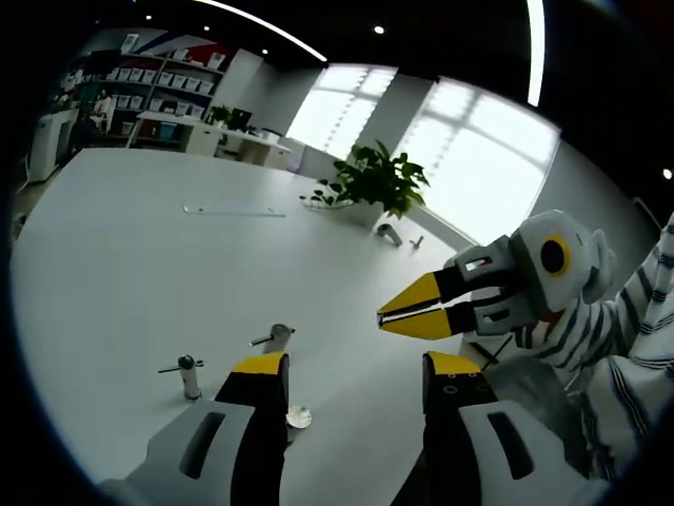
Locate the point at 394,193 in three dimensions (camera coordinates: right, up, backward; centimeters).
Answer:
(17.2, 26.4, -87.6)

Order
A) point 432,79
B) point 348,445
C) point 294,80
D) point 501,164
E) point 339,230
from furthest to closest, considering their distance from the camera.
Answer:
point 294,80
point 432,79
point 501,164
point 339,230
point 348,445

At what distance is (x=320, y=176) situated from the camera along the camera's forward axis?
5.726 feet

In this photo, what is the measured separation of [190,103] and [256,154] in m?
2.361

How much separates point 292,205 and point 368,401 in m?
0.656

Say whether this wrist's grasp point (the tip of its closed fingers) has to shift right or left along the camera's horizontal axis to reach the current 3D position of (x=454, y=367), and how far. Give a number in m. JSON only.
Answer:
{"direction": "right", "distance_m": 0.044}

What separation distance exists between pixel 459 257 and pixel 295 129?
14.623ft

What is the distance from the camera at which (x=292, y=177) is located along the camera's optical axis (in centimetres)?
117.1

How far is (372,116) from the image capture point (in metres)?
2.685

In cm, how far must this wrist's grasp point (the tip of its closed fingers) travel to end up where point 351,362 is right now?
18.5

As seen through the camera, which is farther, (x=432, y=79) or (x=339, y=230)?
(x=432, y=79)

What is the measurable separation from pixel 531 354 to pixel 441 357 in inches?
11.15

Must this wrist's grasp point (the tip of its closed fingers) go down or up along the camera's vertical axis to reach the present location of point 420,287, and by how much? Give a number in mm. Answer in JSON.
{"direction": "up", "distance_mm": 38}

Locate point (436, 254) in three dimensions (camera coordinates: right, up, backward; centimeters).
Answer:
(48.0, 2.2, -121.4)

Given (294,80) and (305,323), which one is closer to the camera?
(305,323)

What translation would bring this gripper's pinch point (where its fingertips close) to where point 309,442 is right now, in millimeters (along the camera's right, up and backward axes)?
(-45, -117, -42)

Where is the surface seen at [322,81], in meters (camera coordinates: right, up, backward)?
(-0.568, 3.394, -3.287)

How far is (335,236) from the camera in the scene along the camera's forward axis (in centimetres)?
66.6

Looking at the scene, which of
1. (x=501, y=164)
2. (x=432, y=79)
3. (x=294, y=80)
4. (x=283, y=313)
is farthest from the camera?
(x=294, y=80)

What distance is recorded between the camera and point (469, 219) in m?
2.222

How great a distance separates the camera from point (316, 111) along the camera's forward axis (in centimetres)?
338.8

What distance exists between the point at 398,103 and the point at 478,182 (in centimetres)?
150.6

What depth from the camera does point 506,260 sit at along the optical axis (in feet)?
0.511

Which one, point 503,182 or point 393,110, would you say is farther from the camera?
point 393,110

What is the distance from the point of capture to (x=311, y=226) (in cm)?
64.8

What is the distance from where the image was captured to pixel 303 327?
0.296 m

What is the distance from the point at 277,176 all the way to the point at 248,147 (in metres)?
2.922
